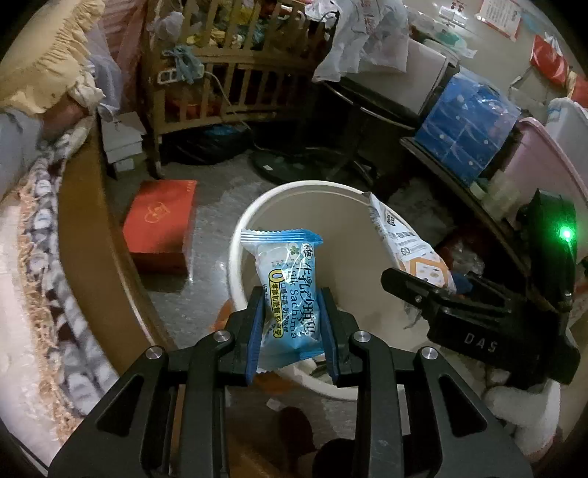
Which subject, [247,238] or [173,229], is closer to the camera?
[247,238]

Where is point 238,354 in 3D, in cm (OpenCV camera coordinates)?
(-1.9, 4.1, 7.3)

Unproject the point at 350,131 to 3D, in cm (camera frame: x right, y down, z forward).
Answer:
(32.0, -57.8, 108.2)

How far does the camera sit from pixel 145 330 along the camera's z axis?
13.7 cm

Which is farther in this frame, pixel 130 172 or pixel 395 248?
pixel 130 172

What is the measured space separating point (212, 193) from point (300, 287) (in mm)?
854

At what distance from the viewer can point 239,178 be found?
0.97m

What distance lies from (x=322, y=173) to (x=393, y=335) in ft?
3.17

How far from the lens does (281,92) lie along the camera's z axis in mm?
931

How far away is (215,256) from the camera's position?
71.7cm

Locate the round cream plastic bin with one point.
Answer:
[235, 235]

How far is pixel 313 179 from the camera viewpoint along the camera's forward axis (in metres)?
1.06

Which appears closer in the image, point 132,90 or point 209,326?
point 209,326

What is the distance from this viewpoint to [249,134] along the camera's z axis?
1.00 m

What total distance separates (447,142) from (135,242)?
104.0 cm

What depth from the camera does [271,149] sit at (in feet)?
3.64

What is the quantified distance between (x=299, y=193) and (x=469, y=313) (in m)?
0.23

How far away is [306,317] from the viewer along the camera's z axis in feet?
0.36
